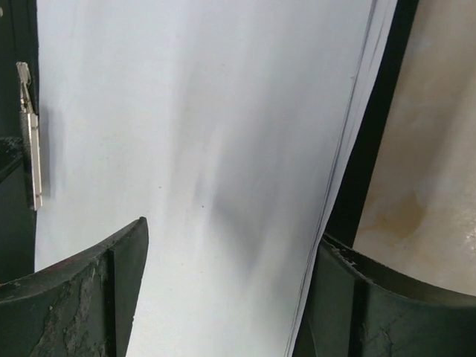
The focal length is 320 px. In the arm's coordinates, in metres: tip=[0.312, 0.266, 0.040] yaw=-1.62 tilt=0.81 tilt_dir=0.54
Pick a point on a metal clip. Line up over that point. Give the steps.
Metal clip: pixel (28, 117)
Going straight down, the gripper lands at: (241, 212)
Error right in the image ≈ -0.152 m
Error up in the image ≈ 0.046 m
Image right, in the arm's axes = (cos(yaw), sin(yaw)) = (cos(-1.62), sin(-1.62)) = (-0.049, -0.999)
Image up, in the arm's axes = (-sin(yaw), cos(yaw)) = (0.999, -0.049)
Move = error right × image right + error up × image up = -0.152 × (-0.049, -0.999) + 0.046 × (0.999, -0.049) = (0.053, 0.150) m
Goal = tip + move = (0.312, 0.266) + (0.053, 0.150) = (0.365, 0.416) m
Length of the move = √(0.053² + 0.150²) = 0.159 m
Lined up already (within 0.02 m)? 0.159 ≥ 0.02, so no
